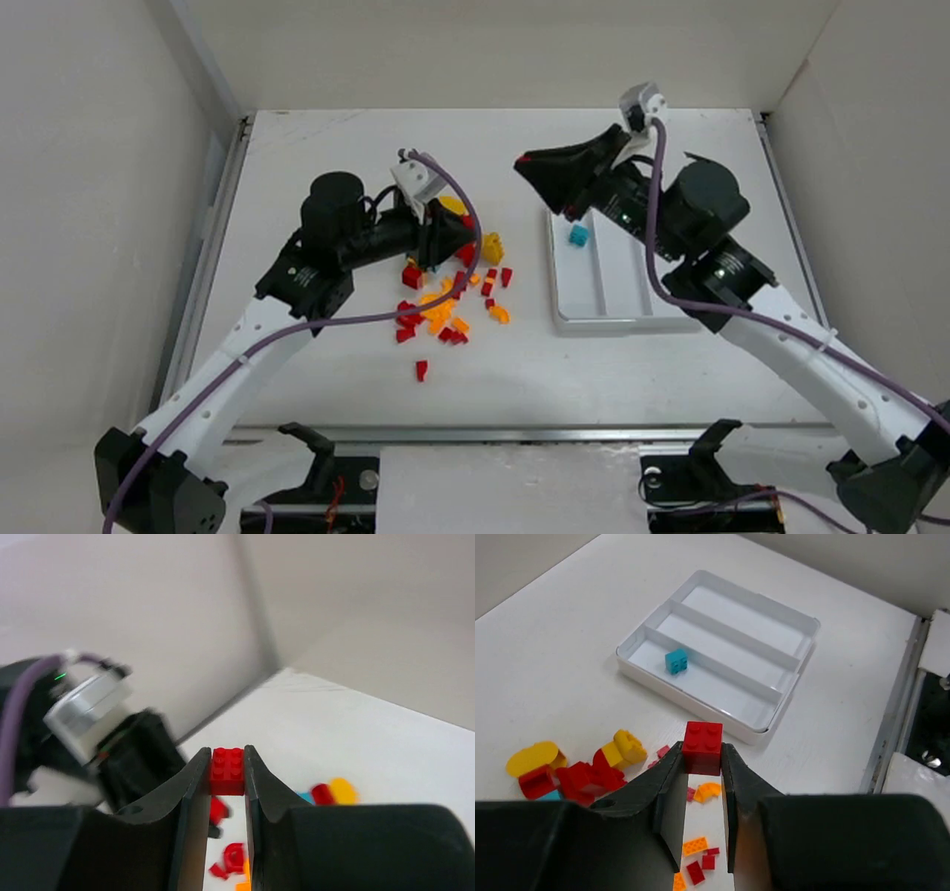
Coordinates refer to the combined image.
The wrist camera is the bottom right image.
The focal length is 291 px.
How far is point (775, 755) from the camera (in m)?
0.443
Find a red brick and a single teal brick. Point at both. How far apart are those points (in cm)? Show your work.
Red brick: at (703, 749), depth ≈ 12.1 cm
Single teal brick: at (675, 661), depth ≈ 46.2 cm
Difference across the image ≈ 11.6 cm
Depth difference = 46.2 − 12.1 = 34.1 cm
Straight-line distance = √(difference across the image² + depth difference²) = √(11.6² + 34.1²) = 36.0 cm
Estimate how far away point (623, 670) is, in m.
0.468
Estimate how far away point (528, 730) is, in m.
0.422
